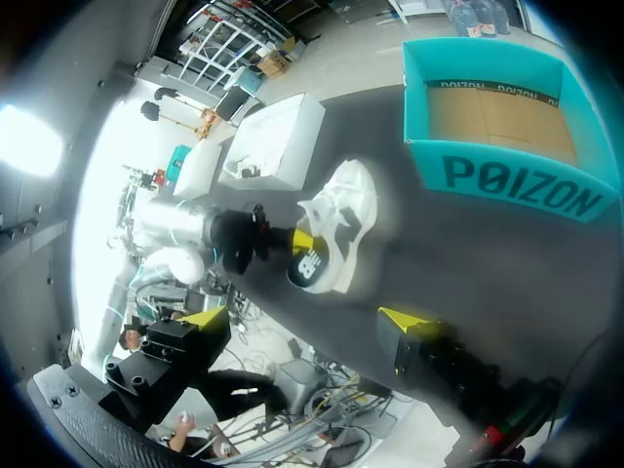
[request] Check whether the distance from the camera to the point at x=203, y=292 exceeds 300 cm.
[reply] No.
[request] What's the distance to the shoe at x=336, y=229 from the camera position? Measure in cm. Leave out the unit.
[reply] 36.8
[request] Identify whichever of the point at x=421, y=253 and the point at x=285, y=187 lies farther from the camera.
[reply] point at x=285, y=187
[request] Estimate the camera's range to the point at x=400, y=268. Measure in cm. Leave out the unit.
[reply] 35.2
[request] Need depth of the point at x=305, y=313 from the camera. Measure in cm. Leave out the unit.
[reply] 47.4
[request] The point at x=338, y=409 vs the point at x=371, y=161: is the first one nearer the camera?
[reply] No.
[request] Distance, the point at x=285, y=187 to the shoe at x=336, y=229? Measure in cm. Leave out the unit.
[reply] 26.1
